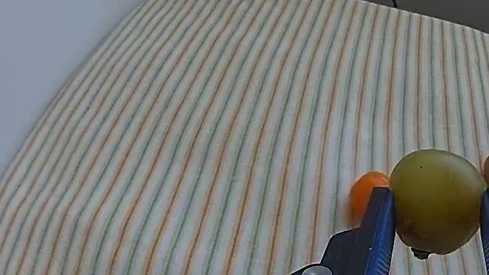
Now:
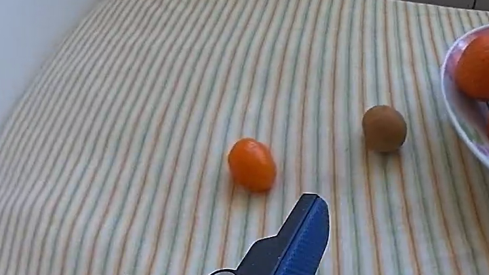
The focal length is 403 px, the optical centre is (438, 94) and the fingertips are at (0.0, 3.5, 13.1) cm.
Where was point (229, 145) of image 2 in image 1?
[344, 173]
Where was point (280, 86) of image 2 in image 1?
[391, 113]
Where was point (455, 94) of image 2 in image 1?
out of view
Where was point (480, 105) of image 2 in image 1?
out of view
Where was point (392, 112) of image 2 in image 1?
out of view
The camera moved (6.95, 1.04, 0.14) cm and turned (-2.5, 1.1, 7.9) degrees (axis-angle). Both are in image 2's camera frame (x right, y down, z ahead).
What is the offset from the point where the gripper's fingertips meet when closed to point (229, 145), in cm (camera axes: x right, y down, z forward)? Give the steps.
In image 1: (344, 173)
Lens distortion: too large to triangulate
Depth ≈ 20.2 cm
Right of the camera ≈ -11.7 cm
Down from the camera ≈ 2.9 cm
Offset = (right, down, depth) − fingertips = (-11.7, 2.9, 20.2) − (0.0, 3.5, 13.1) = (-11.7, -0.6, 7.1) cm
Would the fingertips close on that exact spot? no
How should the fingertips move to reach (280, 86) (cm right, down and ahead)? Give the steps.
In image 1: (391, 113)
Lens distortion: too large to triangulate
Depth ≈ 24.5 cm
Right of the camera ≈ -10.2 cm
Down from the camera ≈ -0.5 cm
Offset = (right, down, depth) − fingertips = (-10.2, -0.5, 24.5) − (0.0, 3.5, 13.1) = (-10.2, -4.0, 11.4) cm
Would the fingertips close on that exact spot? no
